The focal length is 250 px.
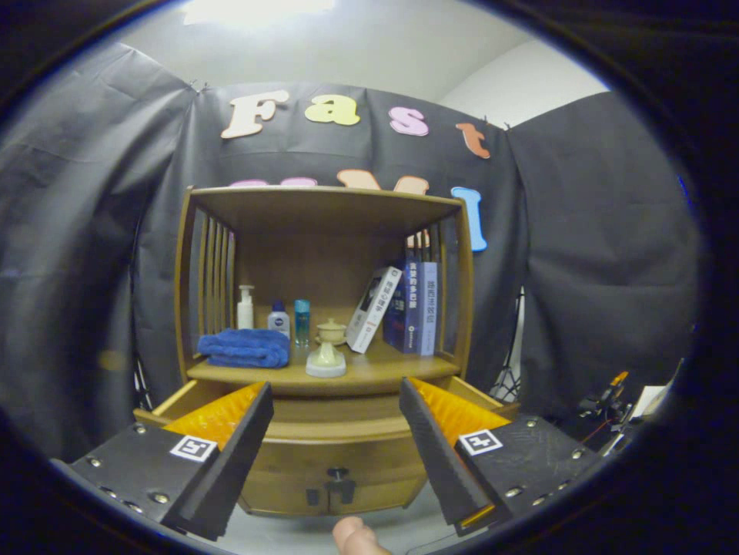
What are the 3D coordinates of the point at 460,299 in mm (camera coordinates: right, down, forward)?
(187, 49, 491)

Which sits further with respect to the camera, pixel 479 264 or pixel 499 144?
pixel 499 144

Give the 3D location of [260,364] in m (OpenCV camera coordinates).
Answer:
(-0.199, 0.185, 0.412)

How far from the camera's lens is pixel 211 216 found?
0.472 metres

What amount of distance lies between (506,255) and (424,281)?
2.093 ft

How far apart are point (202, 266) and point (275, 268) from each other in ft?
0.934

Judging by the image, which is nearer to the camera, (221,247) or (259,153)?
(221,247)

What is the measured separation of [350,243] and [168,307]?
24.99 inches

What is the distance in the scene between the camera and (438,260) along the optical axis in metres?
0.590

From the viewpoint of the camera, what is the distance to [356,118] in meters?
0.873

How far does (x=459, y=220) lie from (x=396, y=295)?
0.278m

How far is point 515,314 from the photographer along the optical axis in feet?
3.554

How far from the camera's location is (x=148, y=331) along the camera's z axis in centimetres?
55.5

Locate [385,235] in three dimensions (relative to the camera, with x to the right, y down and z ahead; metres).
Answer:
(0.052, -0.152, 0.787)

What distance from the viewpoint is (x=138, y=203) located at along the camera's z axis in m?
0.538

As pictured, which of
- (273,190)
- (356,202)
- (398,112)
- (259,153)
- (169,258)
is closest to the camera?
(273,190)

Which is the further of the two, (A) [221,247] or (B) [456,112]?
(B) [456,112]

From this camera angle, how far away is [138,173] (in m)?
0.494

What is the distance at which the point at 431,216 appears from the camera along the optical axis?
0.580m

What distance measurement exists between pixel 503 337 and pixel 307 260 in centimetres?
95.3

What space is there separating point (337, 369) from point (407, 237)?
529 mm

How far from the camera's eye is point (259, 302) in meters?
0.698

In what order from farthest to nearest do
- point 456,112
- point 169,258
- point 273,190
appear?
point 456,112
point 169,258
point 273,190
